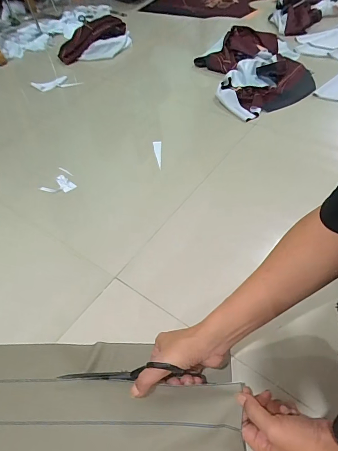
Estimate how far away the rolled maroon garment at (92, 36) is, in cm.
123.2
